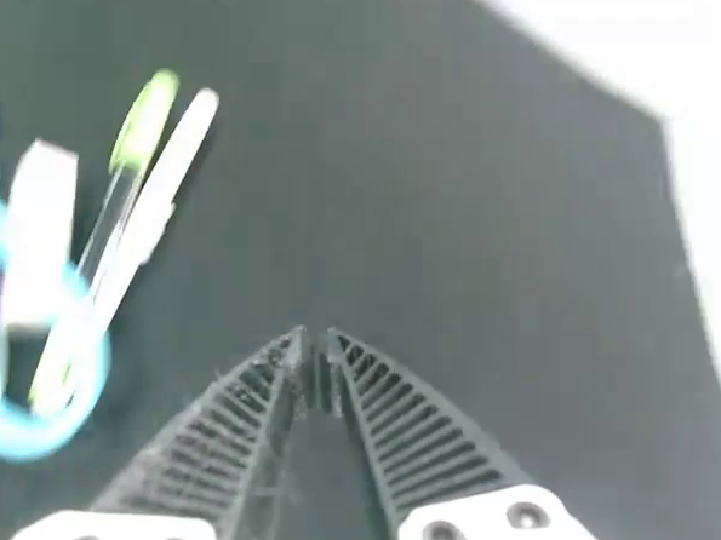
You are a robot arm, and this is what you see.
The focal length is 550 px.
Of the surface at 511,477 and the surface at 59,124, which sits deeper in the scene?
The surface at 59,124.
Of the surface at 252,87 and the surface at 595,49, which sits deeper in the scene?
The surface at 595,49.
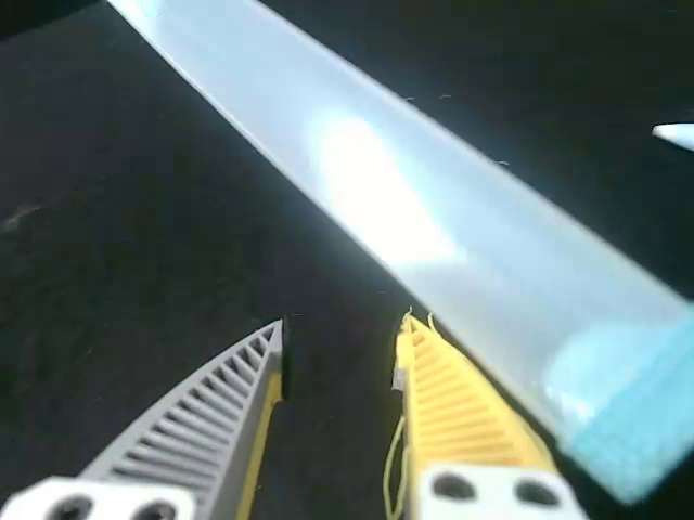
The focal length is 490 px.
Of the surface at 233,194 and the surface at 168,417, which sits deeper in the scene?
The surface at 233,194.
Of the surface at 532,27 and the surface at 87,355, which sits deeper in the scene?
The surface at 532,27.
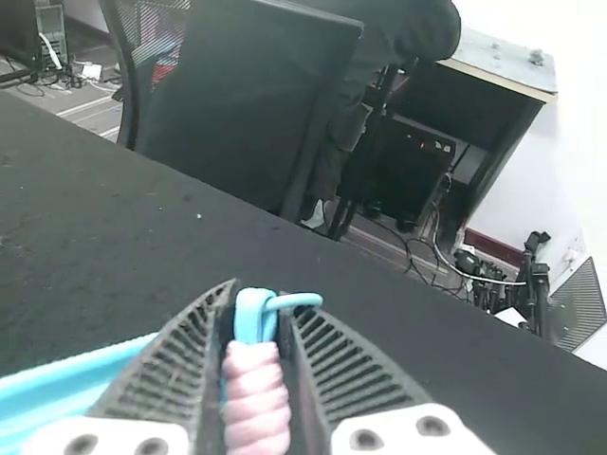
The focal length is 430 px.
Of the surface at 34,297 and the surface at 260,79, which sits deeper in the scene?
The surface at 260,79.
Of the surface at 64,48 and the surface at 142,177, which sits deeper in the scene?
The surface at 64,48.
